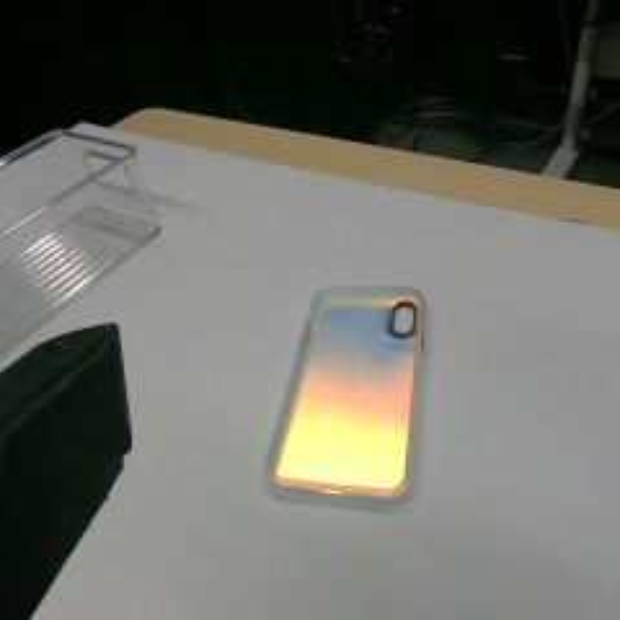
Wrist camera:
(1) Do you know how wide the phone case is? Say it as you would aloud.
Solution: seventy-three millimetres
